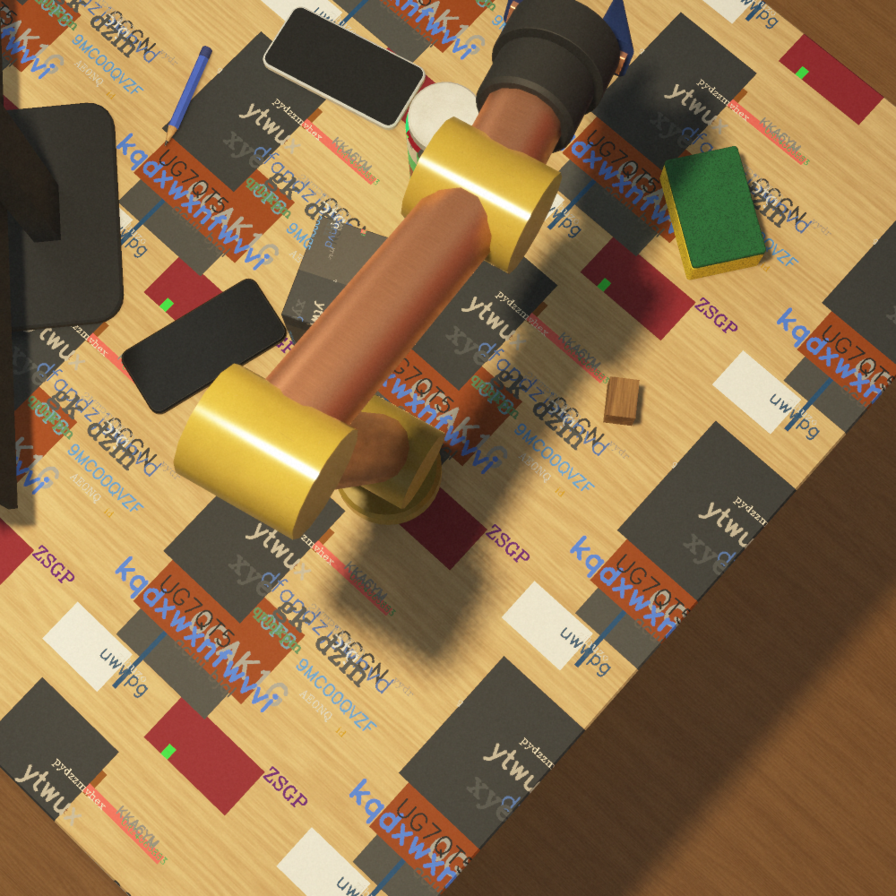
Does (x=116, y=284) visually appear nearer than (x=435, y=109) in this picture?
No

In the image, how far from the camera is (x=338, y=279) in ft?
3.947

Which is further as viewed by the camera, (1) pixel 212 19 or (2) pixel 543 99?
(1) pixel 212 19

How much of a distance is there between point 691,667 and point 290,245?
1103 millimetres

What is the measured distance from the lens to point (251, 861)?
1.264 m

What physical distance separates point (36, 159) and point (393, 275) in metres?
0.561

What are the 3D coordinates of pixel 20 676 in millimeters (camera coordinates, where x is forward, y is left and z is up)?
(1300, 379, -203)

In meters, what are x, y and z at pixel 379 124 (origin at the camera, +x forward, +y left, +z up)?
(1.401, 0.065, 0.308)

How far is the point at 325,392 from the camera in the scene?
33.38 inches

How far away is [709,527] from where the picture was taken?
4.336 ft

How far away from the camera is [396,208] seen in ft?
4.558

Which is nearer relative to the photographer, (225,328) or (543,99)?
(543,99)

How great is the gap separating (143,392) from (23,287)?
6.07 inches

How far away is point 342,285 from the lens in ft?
3.943

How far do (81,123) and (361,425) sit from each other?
0.559 metres

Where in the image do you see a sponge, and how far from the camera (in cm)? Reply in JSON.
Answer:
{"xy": [712, 212], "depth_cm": 134.3}

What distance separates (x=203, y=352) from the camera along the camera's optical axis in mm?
1353

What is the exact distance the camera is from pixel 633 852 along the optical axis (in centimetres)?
215.1
